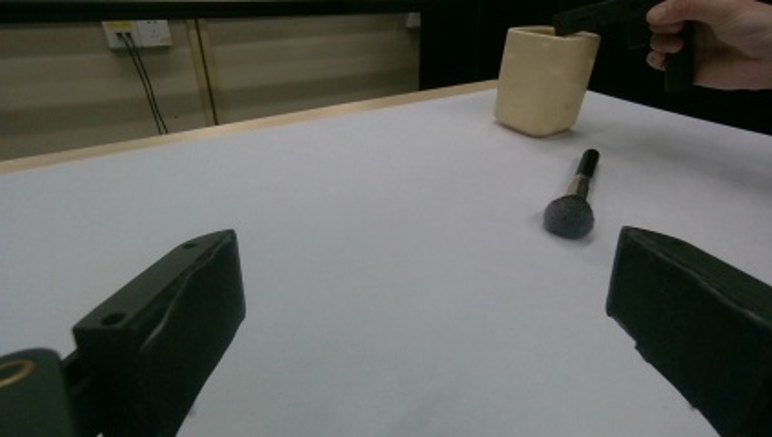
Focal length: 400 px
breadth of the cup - 9.5cm
